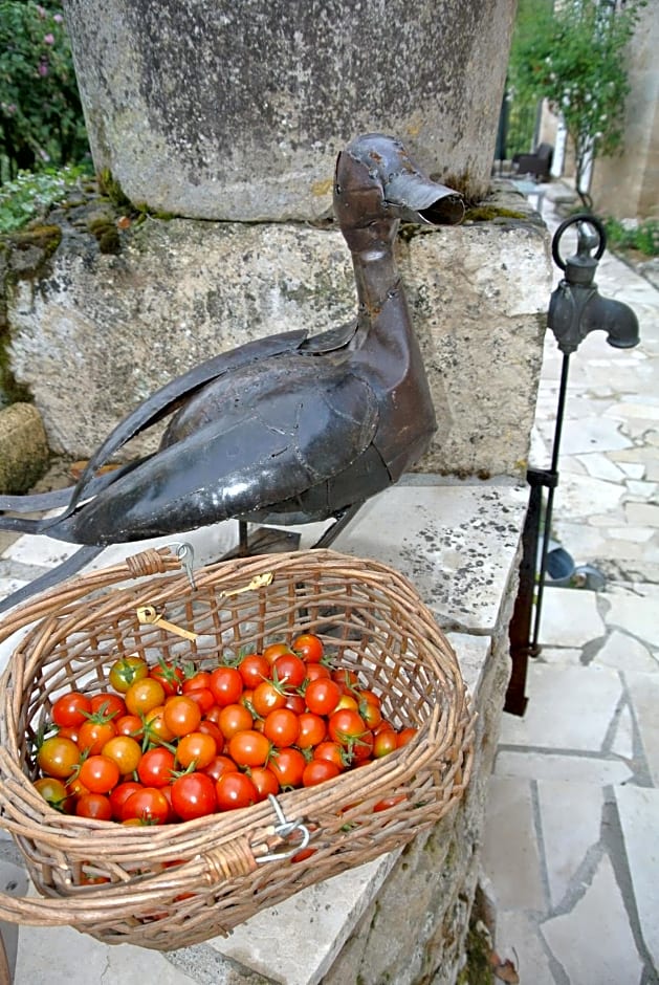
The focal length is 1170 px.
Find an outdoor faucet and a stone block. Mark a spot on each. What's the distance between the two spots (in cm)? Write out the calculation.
Outdoor faucet: pixel (585, 293), depth ≈ 120.4 cm
Stone block: pixel (284, 289), depth ≈ 123.4 cm
Gap across the image ≈ 31.1 cm
Depth gap = 123.4 - 120.4 = 3.0 cm
Distance = √(gap across the image² + depth gap²) = √(31.1² + 3.0²) = 31.2 cm
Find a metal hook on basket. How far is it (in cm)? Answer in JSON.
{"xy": [285, 833], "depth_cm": 73.9}
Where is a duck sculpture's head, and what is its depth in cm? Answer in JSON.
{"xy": [386, 193], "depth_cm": 86.4}
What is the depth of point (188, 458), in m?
0.89
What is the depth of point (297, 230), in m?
1.20
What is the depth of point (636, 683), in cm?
152.7
